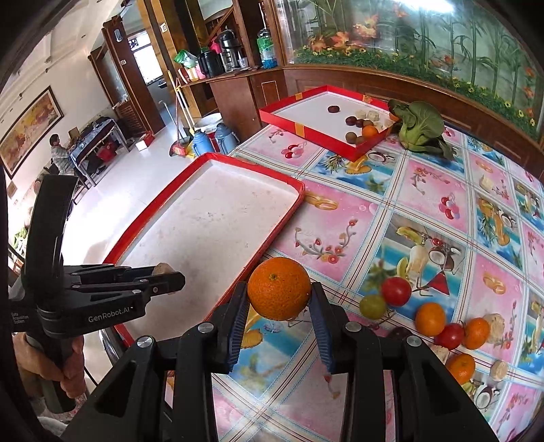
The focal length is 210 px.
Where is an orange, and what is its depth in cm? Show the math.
Pixel: (278, 286)
Edges: (247, 289), (310, 289)
Span in the image = 310 − 247 = 63 px
True span ≈ 3.3 cm
Depth = focal length × true span ÷ span in the image = 210 × 3.3 ÷ 63 = 11.0 cm
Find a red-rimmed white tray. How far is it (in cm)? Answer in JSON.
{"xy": [212, 223], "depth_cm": 28.5}
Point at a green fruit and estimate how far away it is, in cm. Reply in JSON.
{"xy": [373, 307], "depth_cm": 17.4}
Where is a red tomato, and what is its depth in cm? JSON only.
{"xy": [395, 289], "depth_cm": 17.3}
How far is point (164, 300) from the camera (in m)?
0.23
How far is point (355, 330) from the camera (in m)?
0.07
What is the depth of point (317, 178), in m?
0.31
